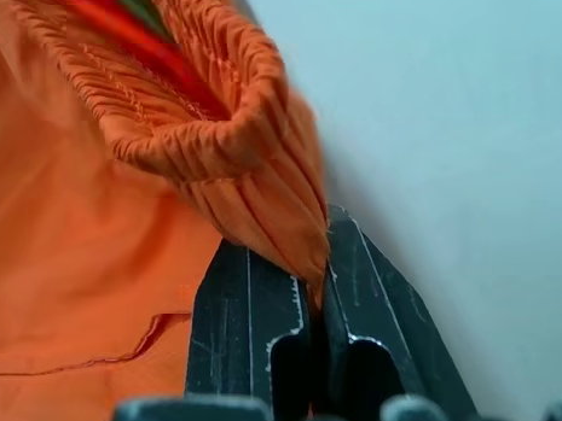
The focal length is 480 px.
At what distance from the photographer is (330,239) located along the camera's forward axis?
0.232 feet

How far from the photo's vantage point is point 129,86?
0.086 metres

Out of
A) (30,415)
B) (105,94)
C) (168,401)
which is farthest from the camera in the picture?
(30,415)

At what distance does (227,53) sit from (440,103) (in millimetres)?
110

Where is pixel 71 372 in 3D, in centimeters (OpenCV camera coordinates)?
(-6.2, 4.8, 14.1)

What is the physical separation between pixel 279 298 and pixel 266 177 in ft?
0.053

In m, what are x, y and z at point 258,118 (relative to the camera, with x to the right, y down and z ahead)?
(-0.003, -0.012, 0.059)

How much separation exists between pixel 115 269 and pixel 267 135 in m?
0.107

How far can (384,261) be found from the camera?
2.77 inches

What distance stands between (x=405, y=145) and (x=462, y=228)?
0.108ft

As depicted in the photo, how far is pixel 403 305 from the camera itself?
0.066 m

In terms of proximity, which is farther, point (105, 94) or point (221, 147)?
point (105, 94)

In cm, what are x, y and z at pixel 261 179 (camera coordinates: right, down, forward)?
(-0.3, -0.4, 6.5)

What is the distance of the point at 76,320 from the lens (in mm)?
149

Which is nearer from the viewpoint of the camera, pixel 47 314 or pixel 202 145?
pixel 202 145

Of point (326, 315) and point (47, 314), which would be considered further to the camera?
point (47, 314)

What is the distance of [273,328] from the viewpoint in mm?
61

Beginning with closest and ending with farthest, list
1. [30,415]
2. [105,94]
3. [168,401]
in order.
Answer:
[168,401] → [105,94] → [30,415]

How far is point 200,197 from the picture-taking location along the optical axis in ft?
0.218

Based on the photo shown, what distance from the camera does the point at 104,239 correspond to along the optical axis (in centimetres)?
15.7

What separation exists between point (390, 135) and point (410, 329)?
0.109m

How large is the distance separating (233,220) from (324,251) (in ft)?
0.044

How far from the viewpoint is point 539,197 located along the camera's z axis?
14.3 cm
